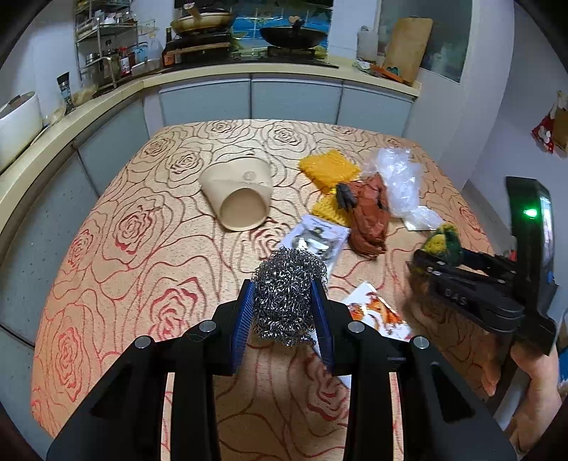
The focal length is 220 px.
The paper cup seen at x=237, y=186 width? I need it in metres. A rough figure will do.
about 0.07 metres
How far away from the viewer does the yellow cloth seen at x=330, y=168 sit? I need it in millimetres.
about 281 millimetres
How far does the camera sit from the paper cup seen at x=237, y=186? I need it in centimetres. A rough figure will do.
about 20 centimetres
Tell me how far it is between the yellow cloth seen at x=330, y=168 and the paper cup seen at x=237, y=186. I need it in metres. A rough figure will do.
about 0.14 metres
